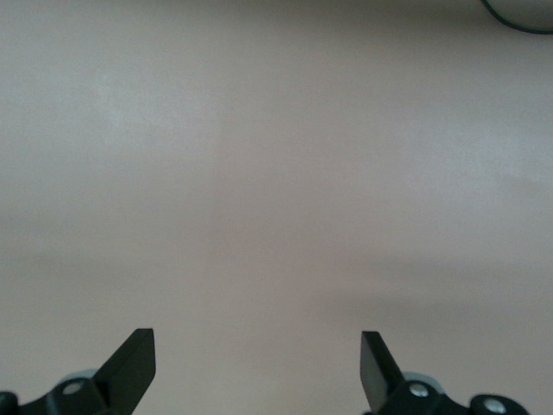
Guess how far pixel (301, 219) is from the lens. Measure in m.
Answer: It's about 0.575 m away.
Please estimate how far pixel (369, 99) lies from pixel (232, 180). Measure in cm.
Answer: About 25.4 cm, straight-line.
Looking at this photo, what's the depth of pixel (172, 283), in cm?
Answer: Looks like 58.8 cm.
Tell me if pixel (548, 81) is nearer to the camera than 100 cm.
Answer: yes
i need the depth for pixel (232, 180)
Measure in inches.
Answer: I'd say 22.4 in.
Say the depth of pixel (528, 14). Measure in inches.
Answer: It's roughly 21.2 in from the lens.
